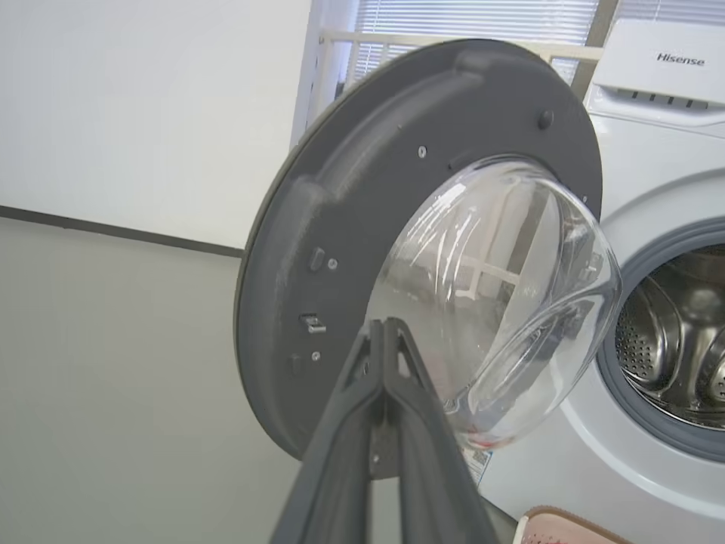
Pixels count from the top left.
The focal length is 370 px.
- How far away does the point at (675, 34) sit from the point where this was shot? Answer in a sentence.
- The camera depth at the point at (675, 34) is 446 mm.
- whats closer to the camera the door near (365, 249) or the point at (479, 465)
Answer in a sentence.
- The nearer to the camera, of the door near (365, 249) and the point at (479, 465), is the door near (365, 249).
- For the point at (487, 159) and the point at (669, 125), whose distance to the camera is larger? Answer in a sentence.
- Given the point at (487, 159) and the point at (669, 125), the farther one from the lens is the point at (669, 125).
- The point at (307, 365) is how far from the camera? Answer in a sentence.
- In camera coordinates, the point at (307, 365) has a depth of 256 mm.
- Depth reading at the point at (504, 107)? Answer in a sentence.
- The estimated depth of the point at (504, 107) from the camera is 263 mm.
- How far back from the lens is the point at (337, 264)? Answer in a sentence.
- The distance between the camera and the point at (337, 264) comes out to 237 mm.
